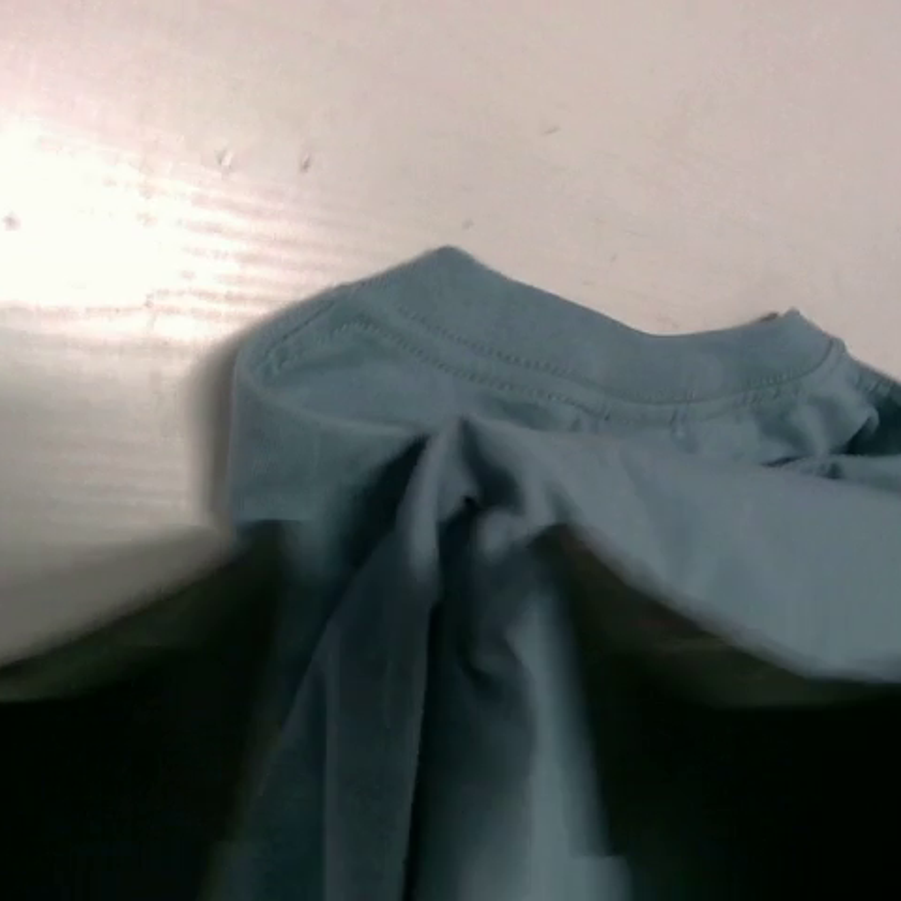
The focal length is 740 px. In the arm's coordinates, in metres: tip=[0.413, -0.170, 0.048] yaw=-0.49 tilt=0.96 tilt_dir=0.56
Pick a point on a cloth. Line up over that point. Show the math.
Cloth: pixel (438, 412)
Where the gripper would land: (412, 537)
Error right in the picture: about 0.017 m
Error up in the picture: about 0.025 m
Picture right, in the arm's axes = (cos(yaw), sin(yaw)) = (cos(-0.49), sin(-0.49)) = (0.882, -0.471)
Picture up, in the arm's axes = (-sin(yaw), cos(yaw)) = (0.471, 0.882)
Move = error right * picture right + error up * picture up = 0.017 * (0.882, -0.471) + 0.025 * (0.471, 0.882) = (0.027, 0.014) m
Goal = tip + move = (0.413, -0.170) + (0.027, 0.014) = (0.440, -0.156) m
Length of the move = sqrt(0.027^2 + 0.014^2) = 0.030 m
Lined up before the move (within 0.02 m)? 0.030 >= 0.02, so no
